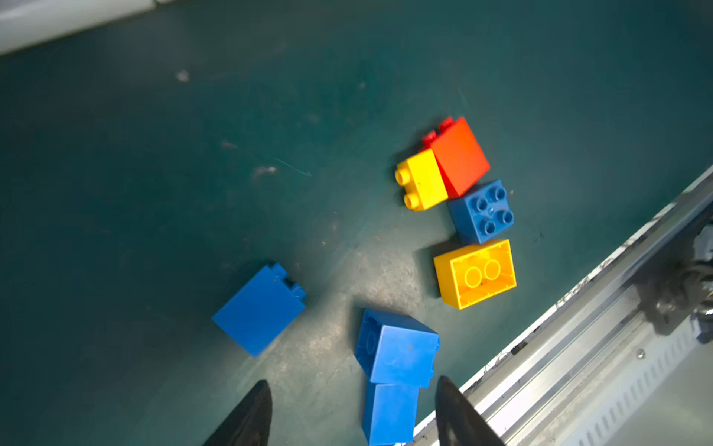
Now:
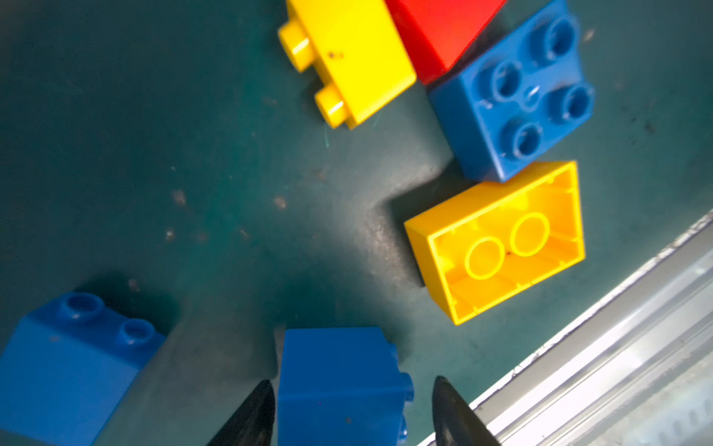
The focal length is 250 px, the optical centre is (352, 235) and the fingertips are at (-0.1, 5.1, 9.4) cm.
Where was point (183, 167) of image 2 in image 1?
[340, 213]
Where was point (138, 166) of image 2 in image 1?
[321, 208]
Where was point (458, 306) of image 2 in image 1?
[461, 299]
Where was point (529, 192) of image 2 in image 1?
[491, 250]
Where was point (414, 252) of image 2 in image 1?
[437, 275]
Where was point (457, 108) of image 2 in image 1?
[461, 211]
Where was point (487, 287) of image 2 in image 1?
[473, 294]
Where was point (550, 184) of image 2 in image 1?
[499, 248]
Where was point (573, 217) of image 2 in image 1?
[510, 264]
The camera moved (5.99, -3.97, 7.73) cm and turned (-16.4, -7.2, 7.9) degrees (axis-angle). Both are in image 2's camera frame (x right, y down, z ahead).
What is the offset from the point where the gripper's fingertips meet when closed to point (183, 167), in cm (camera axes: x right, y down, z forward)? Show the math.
Same point in image 1: (340, 213)
Lens distortion: small
With the camera's turn undone = (340, 213) rotated by (16.4, 7.2, -7.9) degrees = (364, 137)
Disparity in x = 364 - 183 = 181 px
Pixels from centre = 364 - 352 = 12 px
Depth = (focal length × move right - pixels from centre × move ahead) / disparity = (250 × 5.99 - 12 × 7.73) / 181 = (1497.5 - 92.76) / 181 = 1404.74 / 181 = 7.8 cm
Right of the camera = (x - centre x) × depth / focal length = (183 - 352) × 7.8 / 250 = -5.3 cm
Down from the camera = (y - centre y) × depth / focal length = (167 - 235) × 7.8 / 250 = -2.1 cm
Offset = (right, down, depth) - fingertips = (-5.3, -2.1, 7.8) - (-0.1, 5.1, 9.4) = (-5.2, -7.2, -1.6) cm
Between the fingers? no
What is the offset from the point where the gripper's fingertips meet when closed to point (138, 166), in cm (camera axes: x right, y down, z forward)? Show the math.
Same point in image 1: (321, 208)
Lens distortion: small
With the camera's turn undone = (321, 208) rotated by (16.4, 7.2, -7.9) degrees = (343, 135)
Disparity in x = 343 - 138 = 205 px
Pixels from centre = 343 - 352 = -9 px
Depth = (focal length × move right - pixels from centre × move ahead) / disparity = (250 × 5.99 - (-9) × 7.73) / 205 = (1497.5 - (-69.57)) / 205 = 1567.07 / 205 = 7.6 cm
Right of the camera = (x - centre x) × depth / focal length = (138 - 352) × 7.6 / 250 = -6.5 cm
Down from the camera = (y - centre y) × depth / focal length = (166 - 235) × 7.6 / 250 = -2.1 cm
Offset = (right, down, depth) - fingertips = (-6.5, -2.1, 7.6) - (-0.1, 5.1, 9.4) = (-6.4, -7.2, -1.8) cm
Between the fingers? no
